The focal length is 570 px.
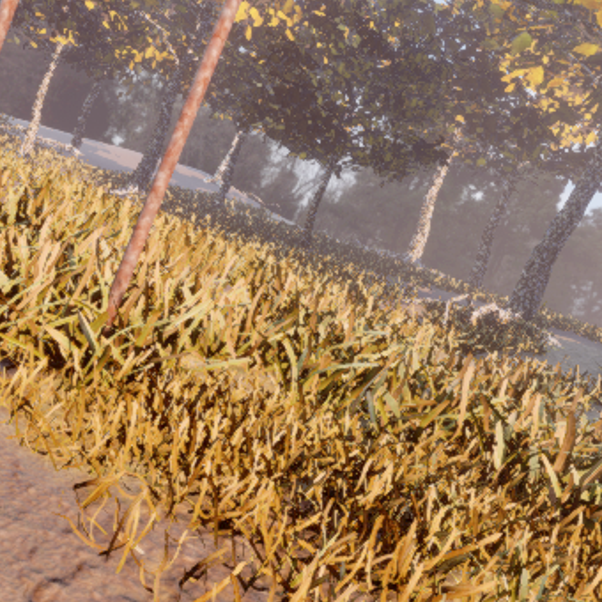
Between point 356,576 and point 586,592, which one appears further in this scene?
point 586,592

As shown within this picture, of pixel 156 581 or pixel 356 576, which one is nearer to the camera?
pixel 156 581

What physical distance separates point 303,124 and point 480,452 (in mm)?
30788

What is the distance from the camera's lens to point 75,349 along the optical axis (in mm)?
4649

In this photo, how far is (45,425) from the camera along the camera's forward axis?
12.3 feet

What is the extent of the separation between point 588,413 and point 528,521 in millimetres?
12963

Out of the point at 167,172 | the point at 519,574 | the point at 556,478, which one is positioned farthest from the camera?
the point at 556,478

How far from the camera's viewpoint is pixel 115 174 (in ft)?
174

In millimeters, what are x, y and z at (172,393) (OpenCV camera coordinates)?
(-1191, 828, 5095)

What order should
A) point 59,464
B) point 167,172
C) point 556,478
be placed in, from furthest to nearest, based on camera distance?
1. point 556,478
2. point 167,172
3. point 59,464

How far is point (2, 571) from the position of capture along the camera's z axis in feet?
8.79

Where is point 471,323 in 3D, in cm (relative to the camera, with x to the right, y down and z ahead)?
(678, 76, 2550)

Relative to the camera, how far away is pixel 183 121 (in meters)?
5.35

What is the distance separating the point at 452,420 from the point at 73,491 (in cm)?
563

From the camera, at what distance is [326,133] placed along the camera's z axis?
112 ft

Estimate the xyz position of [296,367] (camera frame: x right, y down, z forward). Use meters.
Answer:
(-0.11, 0.71, 6.48)

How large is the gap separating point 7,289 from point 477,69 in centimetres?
4812

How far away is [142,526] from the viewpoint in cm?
347

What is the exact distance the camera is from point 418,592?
361 centimetres

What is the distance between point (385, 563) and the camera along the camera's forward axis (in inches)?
151

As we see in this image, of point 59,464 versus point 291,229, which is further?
point 291,229

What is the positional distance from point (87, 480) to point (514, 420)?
18.7 feet

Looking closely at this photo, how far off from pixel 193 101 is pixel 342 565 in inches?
162
